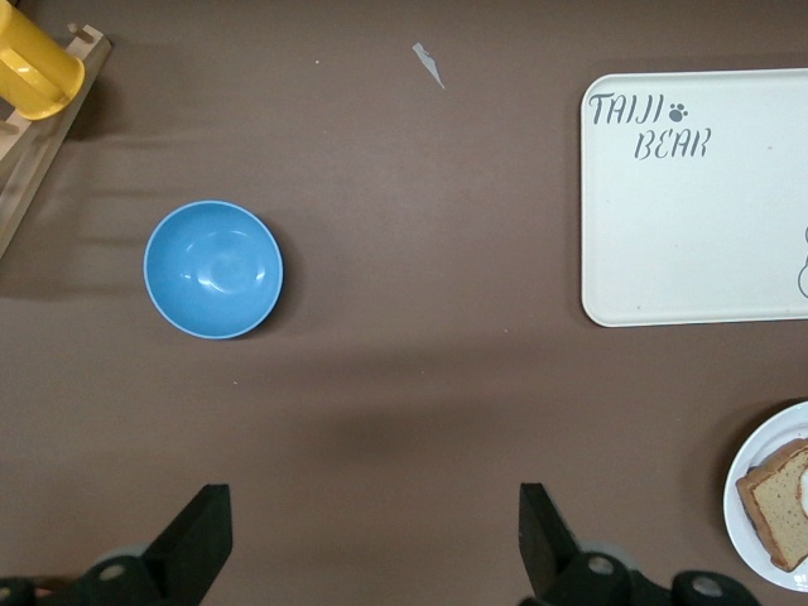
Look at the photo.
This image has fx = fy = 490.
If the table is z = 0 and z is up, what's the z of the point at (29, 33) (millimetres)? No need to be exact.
Approximately 98 mm.
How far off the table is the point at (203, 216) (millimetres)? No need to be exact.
Approximately 34 mm.
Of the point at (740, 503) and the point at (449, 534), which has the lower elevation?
The point at (449, 534).
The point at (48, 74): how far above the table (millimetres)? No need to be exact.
Approximately 88 mm.
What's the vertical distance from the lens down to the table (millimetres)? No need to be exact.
Approximately 527 mm.
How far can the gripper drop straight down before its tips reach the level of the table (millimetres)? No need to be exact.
Approximately 370 mm.
